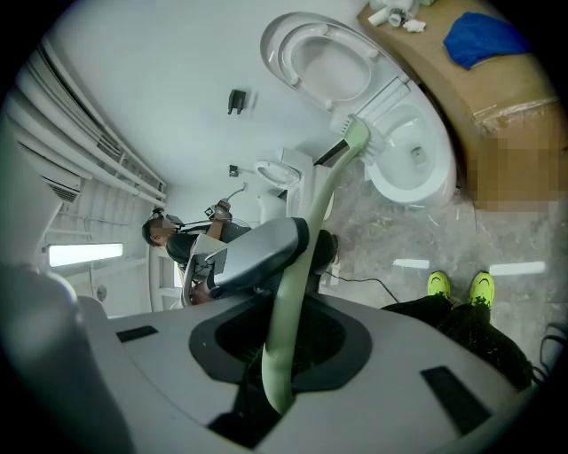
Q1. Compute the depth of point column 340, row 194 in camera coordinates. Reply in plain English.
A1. I'd estimate 1.34 m.

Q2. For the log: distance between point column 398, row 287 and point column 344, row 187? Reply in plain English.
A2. About 1.01 m.

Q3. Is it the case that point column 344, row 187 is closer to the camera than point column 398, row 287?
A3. No

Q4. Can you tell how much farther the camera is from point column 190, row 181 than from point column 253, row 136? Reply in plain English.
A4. Around 1.19 m, I think.

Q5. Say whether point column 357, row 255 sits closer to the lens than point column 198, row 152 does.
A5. Yes

